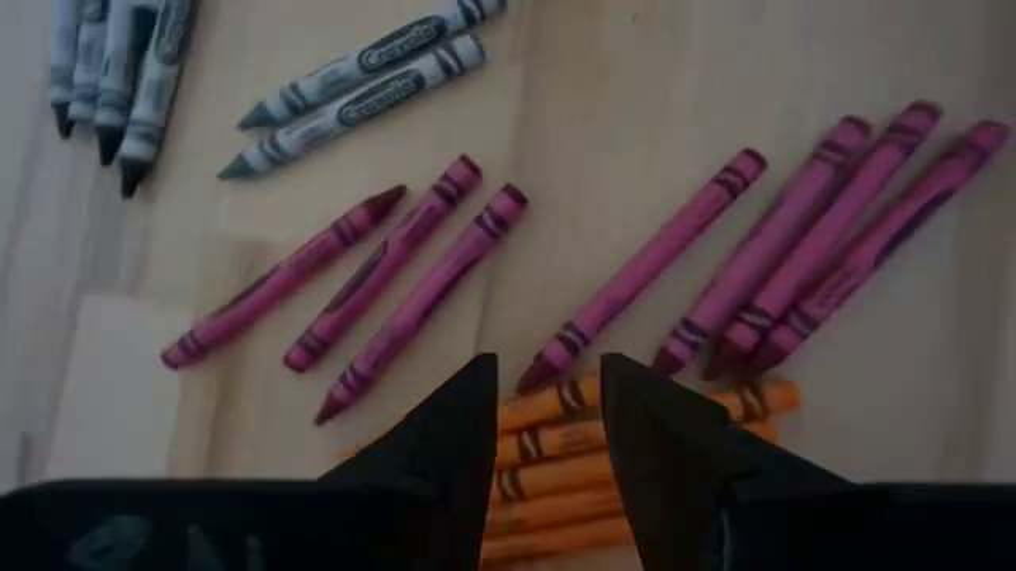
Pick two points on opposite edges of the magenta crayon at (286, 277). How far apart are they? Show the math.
Physical span ≈ 9.2 cm
Opposite edges: (168, 366), (406, 188)
Apparent span = √((406 - 168)² + (366 - 188)²) = 297 px
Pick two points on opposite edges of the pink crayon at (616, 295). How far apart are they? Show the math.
Physical span ≈ 9.3 cm
Opposite edges: (521, 392), (758, 153)
Apparent span = √((758 - 521)² + (392 - 153)²) = 337 px
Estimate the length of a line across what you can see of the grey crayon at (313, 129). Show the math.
Physical span ≈ 9.0 cm
Opposite edges: (219, 177), (480, 45)
Apparent span = √((480 - 219)² + (177 - 45)²) = 292 px
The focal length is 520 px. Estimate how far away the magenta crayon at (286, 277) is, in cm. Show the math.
Distance = focal length · physical span / apparent span = 520 · 9.2 / 297 = 16.1 cm
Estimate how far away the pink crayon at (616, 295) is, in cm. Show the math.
Distance = focal length · physical span / apparent span = 520 · 9.3 / 337 = 14.4 cm
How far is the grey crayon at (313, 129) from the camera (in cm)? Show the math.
Distance = focal length · physical span / apparent span = 520 · 9.0 / 292 = 16.0 cm
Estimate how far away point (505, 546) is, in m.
0.140
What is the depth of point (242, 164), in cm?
15.7
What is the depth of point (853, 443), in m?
0.137
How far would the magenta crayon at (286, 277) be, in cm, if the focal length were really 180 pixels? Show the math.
Distance = focal length · physical span / apparent span = 180 · 9.2 / 297 = 5.6 cm
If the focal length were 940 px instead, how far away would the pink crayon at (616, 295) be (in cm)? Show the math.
Distance = focal length · physical span / apparent span = 940 · 9.3 / 337 = 25.9 cm
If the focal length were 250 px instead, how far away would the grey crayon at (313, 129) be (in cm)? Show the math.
Distance = focal length · physical span / apparent span = 250 · 9.0 / 292 = 7.7 cm
